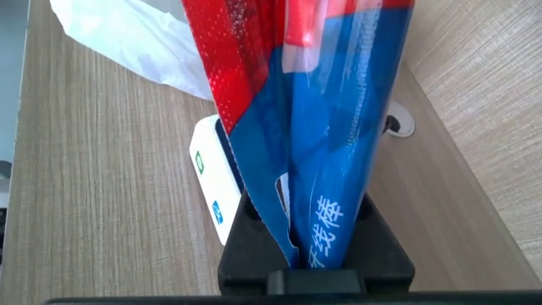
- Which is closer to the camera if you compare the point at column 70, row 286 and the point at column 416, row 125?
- the point at column 70, row 286
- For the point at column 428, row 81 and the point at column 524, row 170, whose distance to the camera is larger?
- the point at column 428, row 81
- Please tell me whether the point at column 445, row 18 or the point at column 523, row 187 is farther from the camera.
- the point at column 445, row 18
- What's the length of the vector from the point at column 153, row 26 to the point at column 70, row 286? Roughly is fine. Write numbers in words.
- eight inches
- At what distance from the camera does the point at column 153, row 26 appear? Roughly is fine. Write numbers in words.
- nine inches
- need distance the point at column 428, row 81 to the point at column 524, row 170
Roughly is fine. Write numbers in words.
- six inches
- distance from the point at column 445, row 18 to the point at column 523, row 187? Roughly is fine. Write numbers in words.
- nine inches
